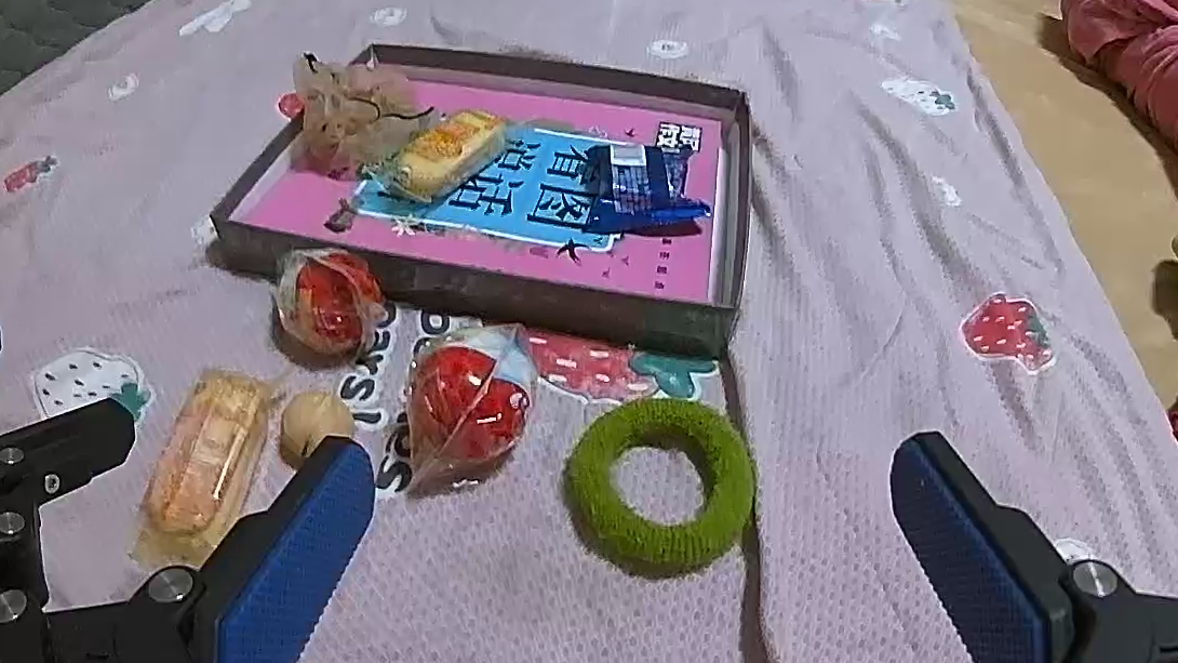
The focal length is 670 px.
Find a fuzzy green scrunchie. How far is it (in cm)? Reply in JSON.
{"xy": [657, 548], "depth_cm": 22.4}
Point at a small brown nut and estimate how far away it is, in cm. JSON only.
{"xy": [316, 416], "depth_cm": 25.0}
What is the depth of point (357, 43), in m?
0.549
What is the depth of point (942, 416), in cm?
30.1
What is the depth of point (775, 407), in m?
0.302
